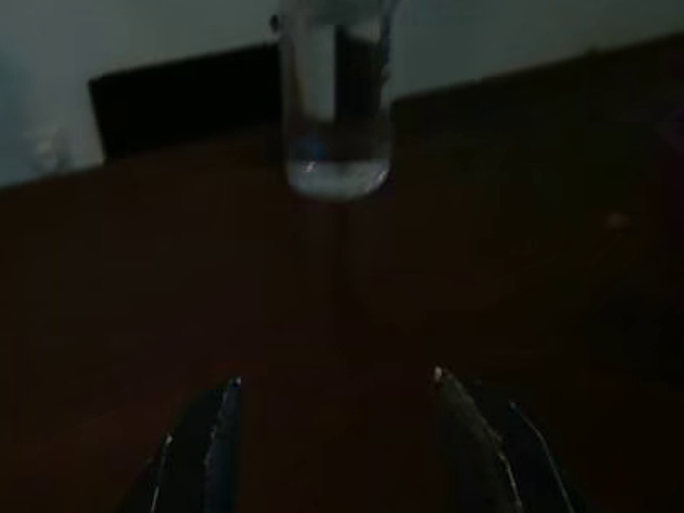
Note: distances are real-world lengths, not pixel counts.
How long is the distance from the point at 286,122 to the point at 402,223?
0.104m

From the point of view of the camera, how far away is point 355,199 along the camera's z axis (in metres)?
0.480

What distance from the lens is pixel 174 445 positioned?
85 mm

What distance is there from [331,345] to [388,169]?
0.183 meters

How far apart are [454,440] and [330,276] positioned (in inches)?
12.24

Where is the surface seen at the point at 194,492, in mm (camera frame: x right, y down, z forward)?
(-17, 27, 76)

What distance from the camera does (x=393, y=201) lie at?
0.475m

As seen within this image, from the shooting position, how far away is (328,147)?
46.2cm

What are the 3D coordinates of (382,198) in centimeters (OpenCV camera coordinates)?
(2.6, -3.9, 48.0)

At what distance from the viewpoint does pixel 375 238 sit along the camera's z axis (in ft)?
1.445

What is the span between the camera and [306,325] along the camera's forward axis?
372mm

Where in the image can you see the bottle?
[335, 60]

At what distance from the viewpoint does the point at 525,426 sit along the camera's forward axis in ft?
0.293

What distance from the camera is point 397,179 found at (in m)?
0.499
